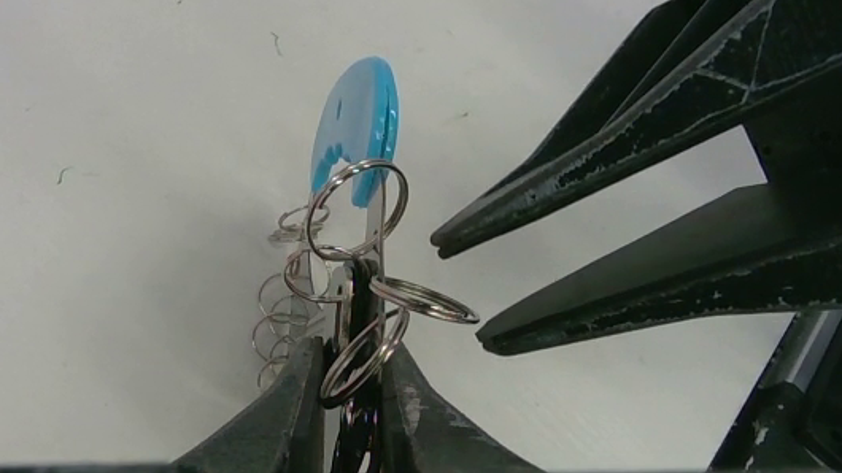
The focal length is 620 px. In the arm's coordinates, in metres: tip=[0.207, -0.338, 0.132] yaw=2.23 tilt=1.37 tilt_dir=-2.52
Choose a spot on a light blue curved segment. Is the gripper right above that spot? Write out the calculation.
Light blue curved segment: pixel (358, 129)
Where the gripper would land: (352, 351)
Error right in the picture ≈ -0.003 m
Error up in the picture ≈ 0.049 m
Picture right, in the arm's axes = (cos(yaw), sin(yaw)) = (cos(2.23), sin(2.23)) = (-0.612, 0.790)
Picture up, in the arm's axes = (-sin(yaw), cos(yaw)) = (-0.790, -0.612)
Move = error right × picture right + error up × picture up = -0.003 × (-0.612, 0.790) + 0.049 × (-0.790, -0.612) = (-0.037, -0.032) m
Target = tip + move = (0.207, -0.338) + (-0.037, -0.032) = (0.170, -0.370) m
Distance to move = √((-0.037)² + (-0.032)²) = 0.049 m
Lined up (within 0.02 m)? 0.049 ≥ 0.02, so no
